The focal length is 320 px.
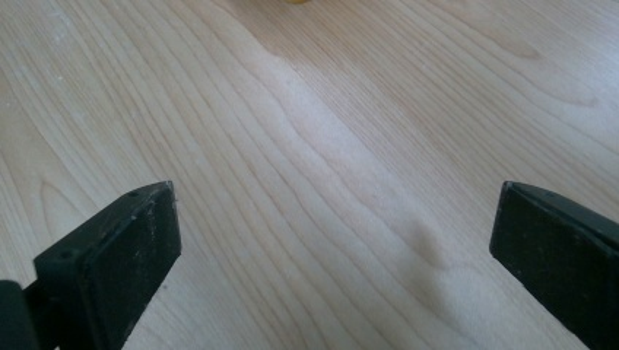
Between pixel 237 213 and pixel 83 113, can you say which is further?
pixel 83 113

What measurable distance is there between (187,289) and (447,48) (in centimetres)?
16.6

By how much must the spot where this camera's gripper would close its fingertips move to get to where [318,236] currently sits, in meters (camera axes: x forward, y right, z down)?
(0.024, -0.005, 0.020)

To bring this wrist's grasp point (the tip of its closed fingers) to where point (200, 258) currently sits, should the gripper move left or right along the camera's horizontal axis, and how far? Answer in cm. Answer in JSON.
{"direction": "left", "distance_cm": 5.6}

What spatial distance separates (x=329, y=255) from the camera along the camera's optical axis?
13.4cm

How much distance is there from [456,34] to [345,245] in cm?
12.0

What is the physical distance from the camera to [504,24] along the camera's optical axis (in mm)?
159

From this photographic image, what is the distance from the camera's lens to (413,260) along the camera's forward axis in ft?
0.428

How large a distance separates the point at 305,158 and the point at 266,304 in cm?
6.5

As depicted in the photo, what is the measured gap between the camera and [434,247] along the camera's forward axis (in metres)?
0.131

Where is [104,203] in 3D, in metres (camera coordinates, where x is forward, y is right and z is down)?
(0.147, -0.096, 0.013)

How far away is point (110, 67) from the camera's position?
169 millimetres

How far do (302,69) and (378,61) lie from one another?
3.8cm

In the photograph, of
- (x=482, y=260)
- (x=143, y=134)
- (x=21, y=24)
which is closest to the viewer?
(x=482, y=260)

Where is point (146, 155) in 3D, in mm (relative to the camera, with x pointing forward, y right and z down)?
(153, -78, -9)

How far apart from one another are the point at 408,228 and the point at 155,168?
0.390 feet

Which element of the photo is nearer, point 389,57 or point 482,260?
point 482,260

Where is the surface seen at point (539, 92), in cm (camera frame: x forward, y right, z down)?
(14.7, 10.8, -3.8)

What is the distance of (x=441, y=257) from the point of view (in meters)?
0.130

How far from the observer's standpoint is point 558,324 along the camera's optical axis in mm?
120

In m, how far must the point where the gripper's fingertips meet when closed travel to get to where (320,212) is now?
0.029

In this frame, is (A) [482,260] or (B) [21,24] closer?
(A) [482,260]

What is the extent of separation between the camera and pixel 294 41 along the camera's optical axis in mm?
165

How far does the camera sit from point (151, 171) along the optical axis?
0.150 metres

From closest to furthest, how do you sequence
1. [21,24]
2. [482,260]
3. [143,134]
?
1. [482,260]
2. [143,134]
3. [21,24]

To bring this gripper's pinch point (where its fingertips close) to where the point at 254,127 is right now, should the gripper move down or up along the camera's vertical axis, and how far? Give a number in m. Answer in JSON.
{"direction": "up", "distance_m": 0.029}
